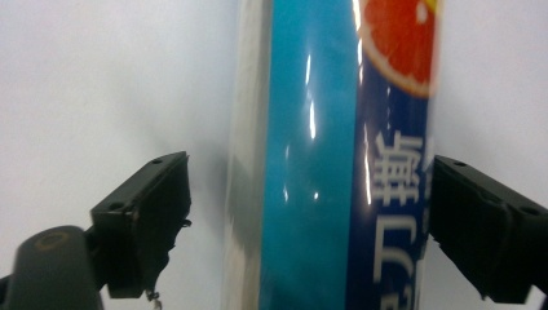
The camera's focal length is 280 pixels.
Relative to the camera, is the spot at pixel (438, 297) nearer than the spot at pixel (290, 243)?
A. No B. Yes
A
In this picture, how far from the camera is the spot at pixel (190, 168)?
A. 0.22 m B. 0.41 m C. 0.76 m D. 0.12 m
D
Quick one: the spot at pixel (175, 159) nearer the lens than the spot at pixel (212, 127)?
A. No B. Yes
B
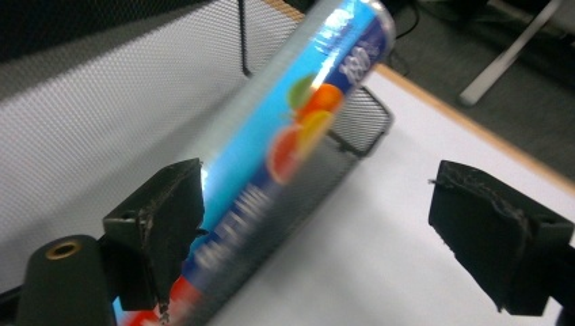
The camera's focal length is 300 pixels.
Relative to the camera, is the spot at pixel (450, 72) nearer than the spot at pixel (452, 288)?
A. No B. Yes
A
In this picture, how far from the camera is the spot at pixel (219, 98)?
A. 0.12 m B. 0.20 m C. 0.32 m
C
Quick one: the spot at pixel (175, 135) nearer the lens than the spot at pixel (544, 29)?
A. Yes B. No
A
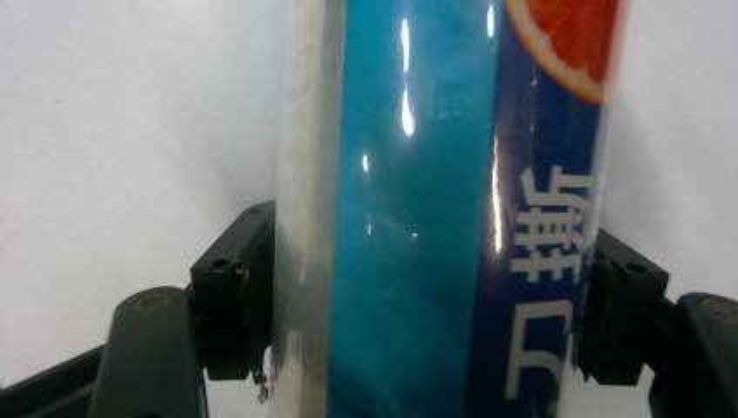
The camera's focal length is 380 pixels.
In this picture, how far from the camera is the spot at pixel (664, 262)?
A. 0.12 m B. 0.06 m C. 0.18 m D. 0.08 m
A
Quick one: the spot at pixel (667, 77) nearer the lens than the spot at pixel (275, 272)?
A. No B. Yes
A
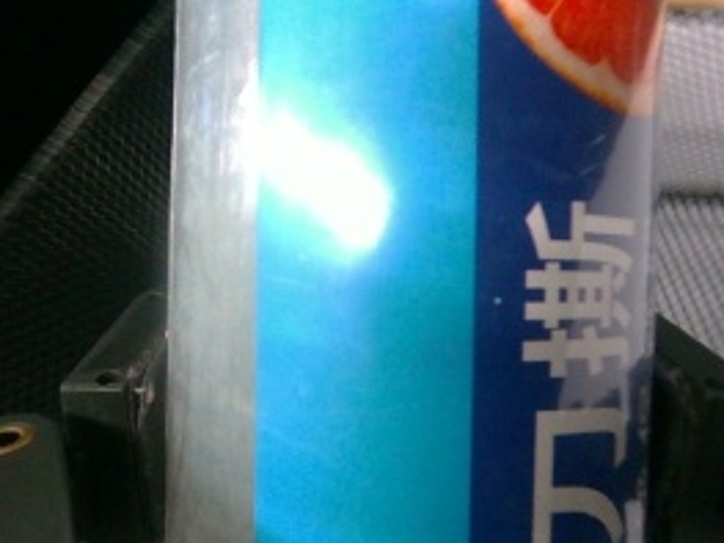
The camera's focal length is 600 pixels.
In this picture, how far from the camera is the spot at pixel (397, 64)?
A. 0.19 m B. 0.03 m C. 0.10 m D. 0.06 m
D
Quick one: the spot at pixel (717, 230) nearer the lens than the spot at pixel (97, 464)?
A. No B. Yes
A
